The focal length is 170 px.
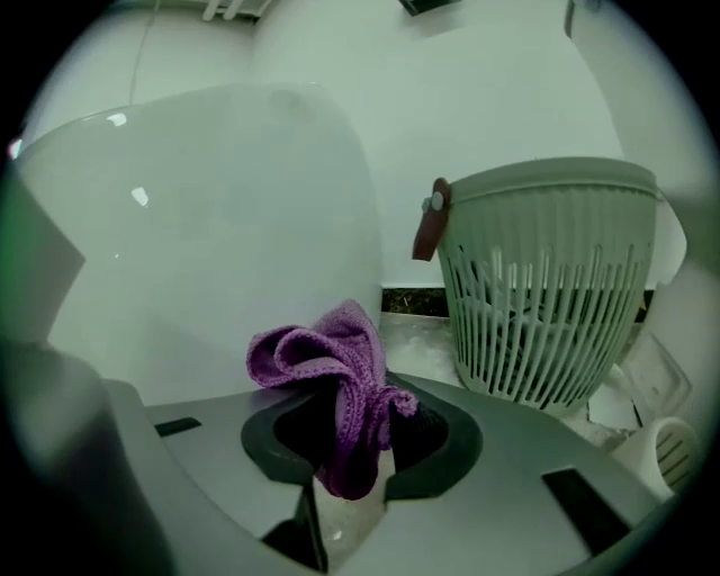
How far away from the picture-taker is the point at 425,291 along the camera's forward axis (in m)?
0.48

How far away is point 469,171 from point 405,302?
406mm

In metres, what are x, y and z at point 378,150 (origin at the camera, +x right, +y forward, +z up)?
(0.047, 0.453, 0.439)

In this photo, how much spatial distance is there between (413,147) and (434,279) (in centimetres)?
39.6

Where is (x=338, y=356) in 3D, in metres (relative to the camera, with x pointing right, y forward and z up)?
(-0.013, 0.085, -0.036)

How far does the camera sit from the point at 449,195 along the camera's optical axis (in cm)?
14.7

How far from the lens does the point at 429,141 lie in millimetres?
361

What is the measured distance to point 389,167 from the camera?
0.46 metres

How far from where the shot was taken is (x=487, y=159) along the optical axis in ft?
0.98

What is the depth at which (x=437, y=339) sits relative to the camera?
383mm

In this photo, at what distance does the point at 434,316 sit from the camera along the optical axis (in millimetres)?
456

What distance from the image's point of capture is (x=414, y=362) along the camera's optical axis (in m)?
0.34

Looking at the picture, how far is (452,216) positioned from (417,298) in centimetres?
35.7

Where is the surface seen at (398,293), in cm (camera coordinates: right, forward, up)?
(11.1, 52.7, -1.6)

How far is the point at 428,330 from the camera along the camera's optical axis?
16.47 inches

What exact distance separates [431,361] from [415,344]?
0.06 metres
